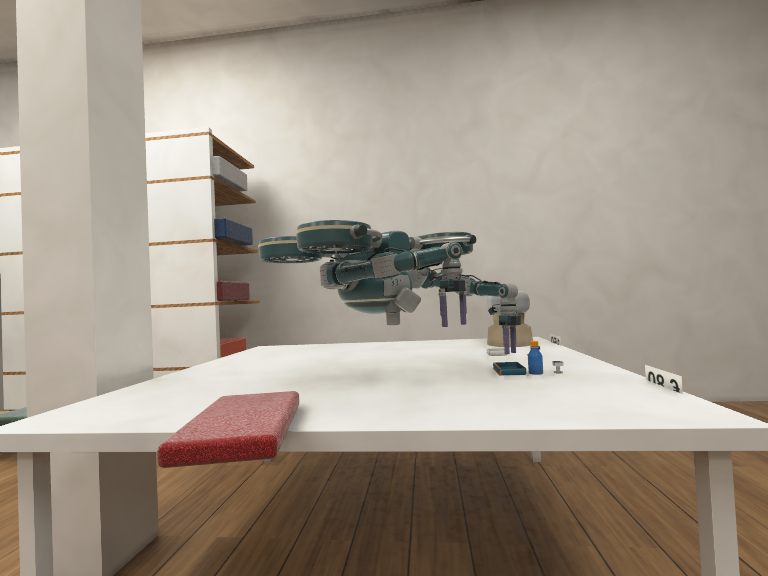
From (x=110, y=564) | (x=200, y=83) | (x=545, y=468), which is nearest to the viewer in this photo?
(x=110, y=564)

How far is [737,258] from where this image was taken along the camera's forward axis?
11.227 feet

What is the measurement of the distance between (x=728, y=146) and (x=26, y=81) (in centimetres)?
501.0

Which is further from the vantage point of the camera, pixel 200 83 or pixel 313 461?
pixel 200 83

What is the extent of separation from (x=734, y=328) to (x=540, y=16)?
3420 mm

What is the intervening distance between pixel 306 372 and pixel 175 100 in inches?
152.80

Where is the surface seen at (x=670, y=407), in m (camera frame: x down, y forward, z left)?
(0.303, 0.959, -0.726)

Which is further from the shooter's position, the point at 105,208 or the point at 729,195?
the point at 729,195

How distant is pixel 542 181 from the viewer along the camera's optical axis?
3.62 meters

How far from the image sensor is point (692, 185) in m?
3.47

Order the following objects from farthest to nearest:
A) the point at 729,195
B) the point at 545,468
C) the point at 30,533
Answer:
the point at 729,195 > the point at 545,468 > the point at 30,533

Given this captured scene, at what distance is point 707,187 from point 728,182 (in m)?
0.18

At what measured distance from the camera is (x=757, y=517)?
1738mm

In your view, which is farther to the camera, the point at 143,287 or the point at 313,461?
the point at 313,461

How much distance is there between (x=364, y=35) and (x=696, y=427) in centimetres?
425.3

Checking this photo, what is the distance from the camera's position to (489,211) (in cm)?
367.3

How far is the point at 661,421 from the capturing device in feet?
2.84

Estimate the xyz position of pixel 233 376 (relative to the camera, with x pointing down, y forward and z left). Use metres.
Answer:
(0.383, 1.636, 0.651)

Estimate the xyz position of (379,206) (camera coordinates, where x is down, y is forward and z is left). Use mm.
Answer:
(-817, 3793, 45)

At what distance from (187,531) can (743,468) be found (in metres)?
3.06

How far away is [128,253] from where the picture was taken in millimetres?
1720

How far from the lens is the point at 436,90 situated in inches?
147.60

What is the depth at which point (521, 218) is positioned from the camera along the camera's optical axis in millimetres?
3638
